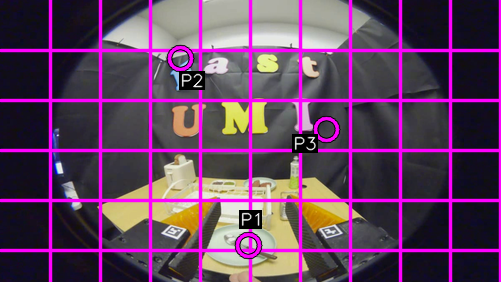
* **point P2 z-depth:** 993 millimetres
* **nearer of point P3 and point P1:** Point P1
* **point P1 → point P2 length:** 1682 millimetres
